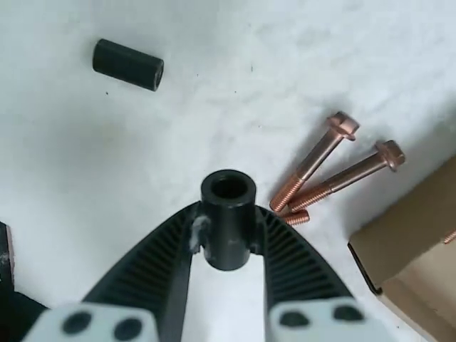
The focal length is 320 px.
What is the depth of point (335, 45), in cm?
17.7
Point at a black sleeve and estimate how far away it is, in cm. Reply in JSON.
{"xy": [228, 239], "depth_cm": 11.8}
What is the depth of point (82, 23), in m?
0.176
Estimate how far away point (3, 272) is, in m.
0.240
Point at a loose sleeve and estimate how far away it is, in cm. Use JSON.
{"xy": [128, 64], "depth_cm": 17.2}
